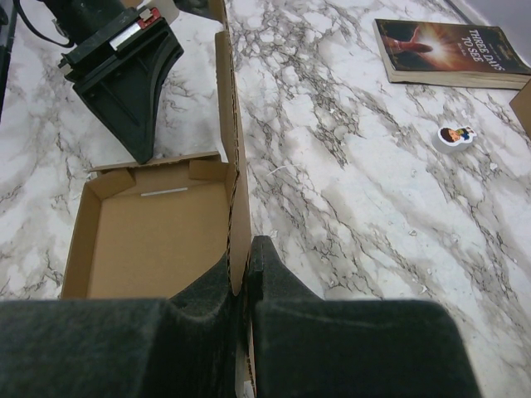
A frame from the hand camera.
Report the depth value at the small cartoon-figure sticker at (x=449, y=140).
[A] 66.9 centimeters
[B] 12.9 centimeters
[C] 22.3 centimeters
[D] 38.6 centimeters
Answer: D
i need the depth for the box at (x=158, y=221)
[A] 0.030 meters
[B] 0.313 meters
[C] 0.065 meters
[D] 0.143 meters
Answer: B
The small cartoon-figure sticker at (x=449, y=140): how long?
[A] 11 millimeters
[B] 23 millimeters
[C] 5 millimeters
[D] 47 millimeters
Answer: D
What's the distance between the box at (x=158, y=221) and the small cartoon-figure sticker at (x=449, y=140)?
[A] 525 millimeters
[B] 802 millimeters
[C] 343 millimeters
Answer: C
